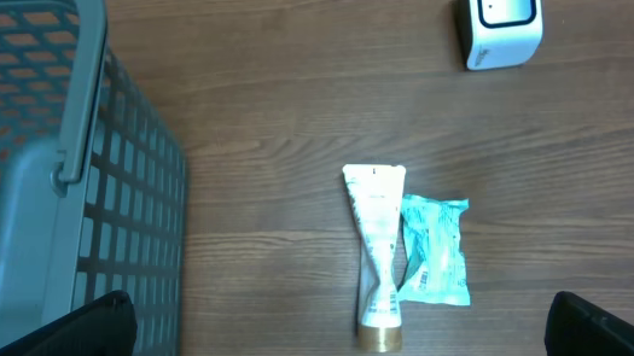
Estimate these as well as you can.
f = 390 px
Operator: Say the depth of the point at column 523, row 124. Reply in plain English.
Robot: The distance from the camera to the point at column 523, row 124 is 50.5 cm.
Operator: Say the depth of the point at column 323, row 349. Reply in plain English.
Robot: The distance from the camera to the point at column 323, row 349 is 45.7 cm.
Operator: Say the depth of the point at column 478, row 150. Reply in plain English.
Robot: The distance from the camera to the point at column 478, row 150 is 50.1 cm.
Operator: Say the depth of the point at column 452, row 112. Reply in plain English.
Robot: The distance from the camera to the point at column 452, row 112 is 51.8 cm.
Operator: Say the depth of the point at column 152, row 7. Reply in plain English.
Robot: The distance from the camera to the point at column 152, row 7 is 60.3 cm.
Operator: Say the depth of the point at column 338, row 339. Reply in plain English.
Robot: The distance from the camera to the point at column 338, row 339 is 45.8 cm.
